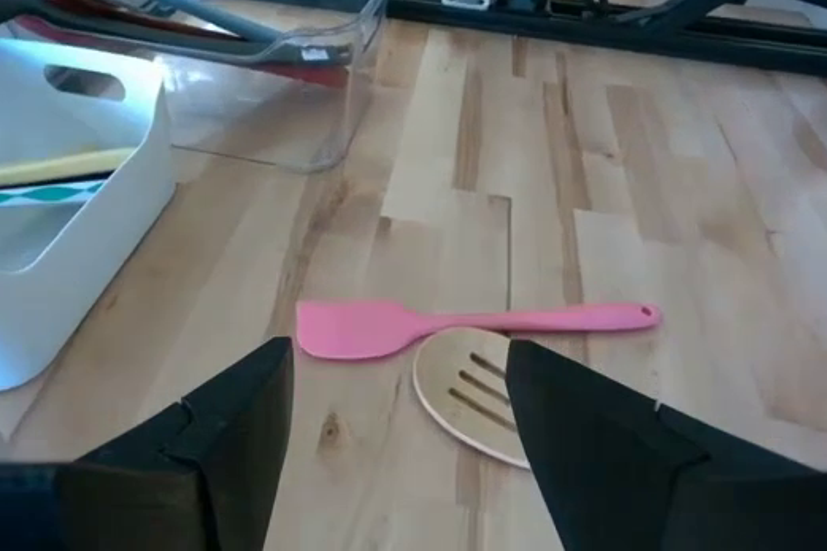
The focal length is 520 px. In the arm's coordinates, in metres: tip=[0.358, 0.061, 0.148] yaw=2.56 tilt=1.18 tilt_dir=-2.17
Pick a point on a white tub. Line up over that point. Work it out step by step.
White tub: pixel (53, 251)
Spot straight below the gripper: below the picture
Gap right in the picture ≈ -0.149 m
Gap up in the picture ≈ 0.114 m
Picture right, in the arm's axes = (cos(yaw), sin(yaw)) = (cos(2.56), sin(2.56)) = (-0.836, 0.549)
Picture up, in the arm's axes = (-sin(yaw), cos(yaw)) = (-0.549, -0.836)
Move = gap right · picture right + gap up · picture up = -0.149 · (-0.836, 0.549) + 0.114 · (-0.549, -0.836) = (0.062, -0.177) m
Target = tip + move = (0.358, 0.061) + (0.062, -0.177) = (0.420, -0.116) m
Length of the move = √(0.062² + (-0.177)²) = 0.188 m
Lined up before moving (within 0.02 m)? 0.188 ≥ 0.02, so no
